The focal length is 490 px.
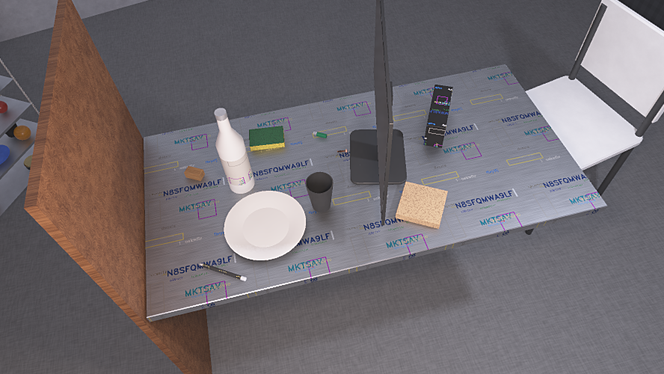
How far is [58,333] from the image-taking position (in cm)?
202.1

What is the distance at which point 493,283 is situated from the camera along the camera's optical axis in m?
2.077

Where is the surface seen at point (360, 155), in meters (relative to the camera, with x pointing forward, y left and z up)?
(1.514, -0.087, 0.096)

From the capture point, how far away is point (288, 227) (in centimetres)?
137.6

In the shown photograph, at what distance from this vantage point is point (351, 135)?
1.566m

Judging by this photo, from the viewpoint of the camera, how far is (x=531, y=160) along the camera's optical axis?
4.888 feet

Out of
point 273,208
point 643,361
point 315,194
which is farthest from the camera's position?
point 643,361

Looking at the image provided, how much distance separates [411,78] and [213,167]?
5.549 ft

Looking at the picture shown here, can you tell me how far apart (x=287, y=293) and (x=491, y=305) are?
854 millimetres

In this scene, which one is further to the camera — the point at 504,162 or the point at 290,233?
the point at 504,162

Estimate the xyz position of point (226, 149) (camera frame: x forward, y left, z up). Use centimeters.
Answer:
(130.4, 28.1, 9.9)

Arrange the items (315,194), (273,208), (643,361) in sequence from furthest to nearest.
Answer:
(643,361) → (273,208) → (315,194)

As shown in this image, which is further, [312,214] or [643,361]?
[643,361]

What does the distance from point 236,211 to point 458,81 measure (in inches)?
35.43

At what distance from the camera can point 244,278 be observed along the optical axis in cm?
127.8

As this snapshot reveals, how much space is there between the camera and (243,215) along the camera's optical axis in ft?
4.597

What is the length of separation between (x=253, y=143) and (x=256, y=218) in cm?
26.7

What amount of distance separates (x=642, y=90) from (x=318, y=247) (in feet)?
4.660

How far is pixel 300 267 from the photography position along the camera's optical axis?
1.303 m

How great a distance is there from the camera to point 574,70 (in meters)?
2.103

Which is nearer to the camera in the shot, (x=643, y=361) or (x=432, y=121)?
(x=432, y=121)

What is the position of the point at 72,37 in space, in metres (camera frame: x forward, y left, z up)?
(1.167, 0.622, 0.359)

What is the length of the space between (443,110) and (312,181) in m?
0.475
